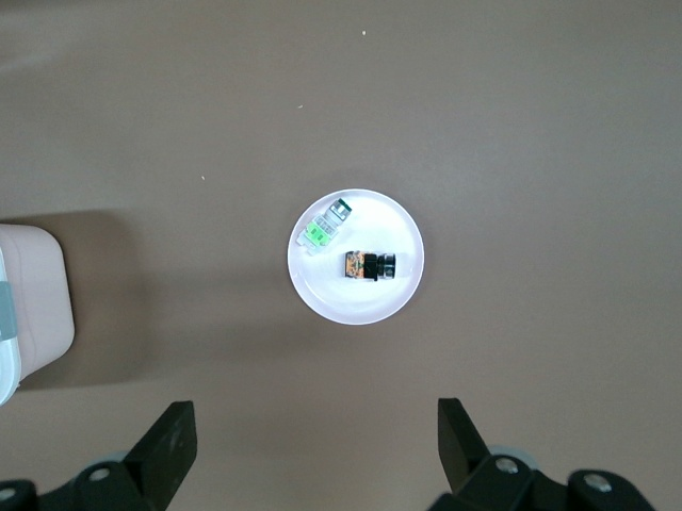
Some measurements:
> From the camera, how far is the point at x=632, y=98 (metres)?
0.541 m
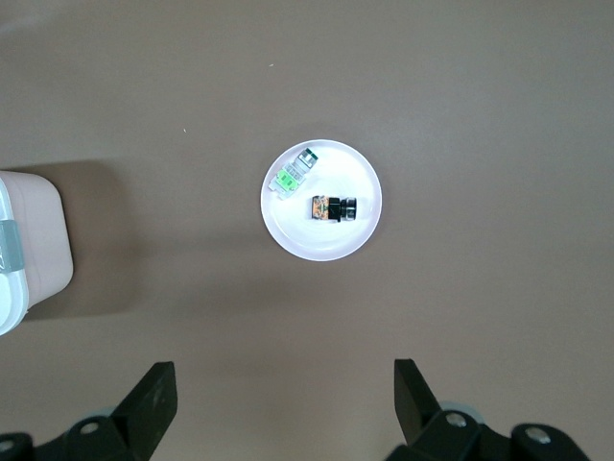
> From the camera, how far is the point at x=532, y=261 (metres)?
0.579 m
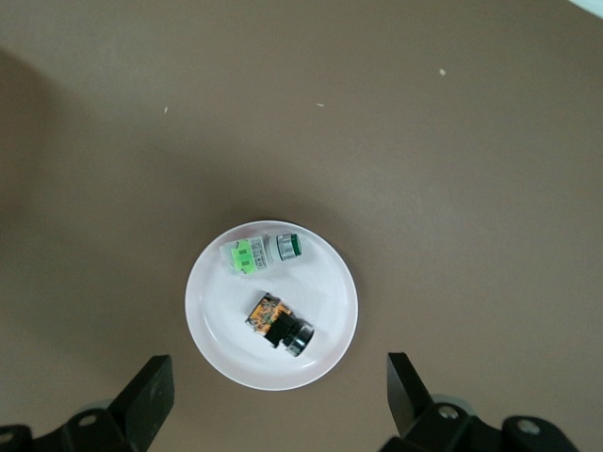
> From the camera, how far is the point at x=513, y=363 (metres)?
0.390 m
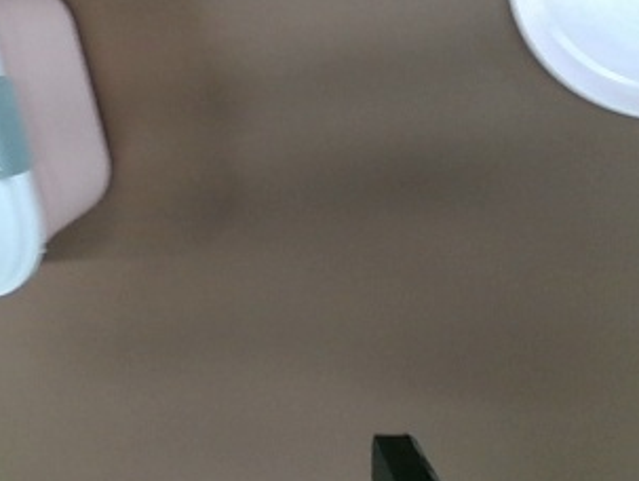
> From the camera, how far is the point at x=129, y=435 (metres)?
0.764 m
